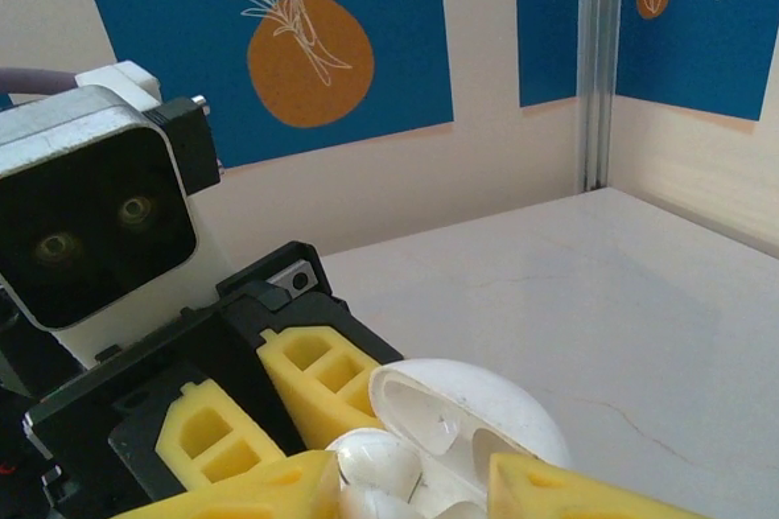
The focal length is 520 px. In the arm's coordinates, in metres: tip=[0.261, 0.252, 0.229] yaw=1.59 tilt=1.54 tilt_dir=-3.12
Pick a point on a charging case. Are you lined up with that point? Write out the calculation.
Charging case: at (454, 412)
Where the gripper would land, going straight down: (417, 494)
Offset right in the image ≈ 0.008 m
Offset up in the image ≈ 0.008 m
Image right, in the arm's axes = (cos(yaw), sin(yaw)) = (cos(1.59), sin(1.59)) = (-0.019, 1.000)
Image up, in the arm's axes = (-sin(yaw), cos(yaw)) = (-1.000, -0.019)
Move = offset right * image right + offset up * image up = 0.008 * (-0.019, 1.000) + 0.008 * (-1.000, -0.019) = (-0.008, 0.008) m
New position = tip + move = (0.261, 0.252) + (-0.008, 0.008) = (0.253, 0.260) m
Distance to move = sqrt((-0.008)^2 + 0.008^2) = 0.011 m
Lined up (within 0.02 m)? 0.011 < 0.02, so yes
